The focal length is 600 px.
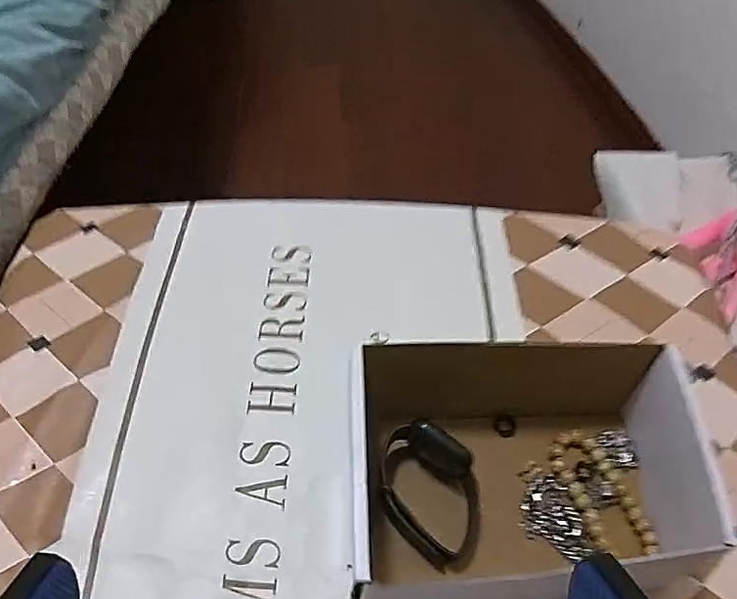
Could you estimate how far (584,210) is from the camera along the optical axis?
125.2 centimetres

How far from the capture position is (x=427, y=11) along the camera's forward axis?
78.03 inches

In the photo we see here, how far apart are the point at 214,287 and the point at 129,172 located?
39.00 inches

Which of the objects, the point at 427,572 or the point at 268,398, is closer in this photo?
the point at 427,572

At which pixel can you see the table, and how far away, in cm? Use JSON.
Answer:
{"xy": [43, 344], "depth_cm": 37.4}

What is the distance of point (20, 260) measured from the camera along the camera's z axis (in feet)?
1.415

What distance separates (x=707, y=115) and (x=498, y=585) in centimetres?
120.4

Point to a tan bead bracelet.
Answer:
(595, 468)

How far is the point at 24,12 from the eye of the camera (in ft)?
1.831

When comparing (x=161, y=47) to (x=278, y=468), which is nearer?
(x=278, y=468)

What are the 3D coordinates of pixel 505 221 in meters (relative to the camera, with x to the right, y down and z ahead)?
(0.111, -0.065, 0.477)

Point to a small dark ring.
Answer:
(504,424)

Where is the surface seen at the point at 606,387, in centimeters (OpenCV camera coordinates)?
(14.1, 4.8, 33.3)

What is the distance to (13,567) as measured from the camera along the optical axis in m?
0.267

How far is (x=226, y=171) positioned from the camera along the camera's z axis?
4.157 ft

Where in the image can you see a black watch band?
(429, 488)

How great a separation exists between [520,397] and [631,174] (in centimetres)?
78.2

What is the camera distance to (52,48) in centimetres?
56.1

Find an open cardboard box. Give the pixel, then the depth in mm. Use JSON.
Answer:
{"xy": [688, 432], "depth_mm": 279}

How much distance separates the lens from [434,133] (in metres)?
1.402

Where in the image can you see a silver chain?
(556, 517)

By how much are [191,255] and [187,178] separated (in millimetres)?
887

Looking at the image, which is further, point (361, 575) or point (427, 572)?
point (427, 572)
